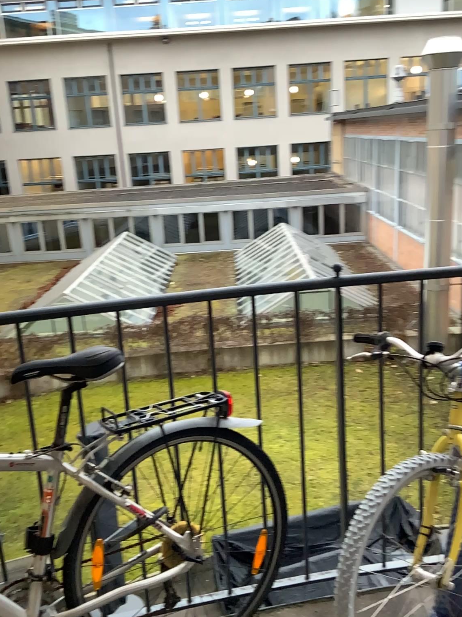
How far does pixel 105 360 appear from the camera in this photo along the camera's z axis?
161 centimetres

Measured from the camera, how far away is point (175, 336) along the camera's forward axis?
184 cm

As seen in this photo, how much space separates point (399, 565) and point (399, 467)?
1.53 feet

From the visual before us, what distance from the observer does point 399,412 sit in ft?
6.67

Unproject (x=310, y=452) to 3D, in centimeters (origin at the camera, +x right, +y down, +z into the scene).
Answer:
(25, 45, 200)

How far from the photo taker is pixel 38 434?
5.28 ft

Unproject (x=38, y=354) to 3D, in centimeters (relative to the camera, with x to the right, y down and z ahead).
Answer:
(-50, 12, 169)

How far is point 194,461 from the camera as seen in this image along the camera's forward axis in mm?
1895

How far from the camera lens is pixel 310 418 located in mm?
1989

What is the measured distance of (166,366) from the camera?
183 centimetres

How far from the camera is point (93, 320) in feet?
5.84

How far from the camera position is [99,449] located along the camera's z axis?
64.8 inches

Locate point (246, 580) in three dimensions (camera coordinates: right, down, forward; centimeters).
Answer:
(5, 81, 193)

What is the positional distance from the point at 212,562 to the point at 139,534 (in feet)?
0.85
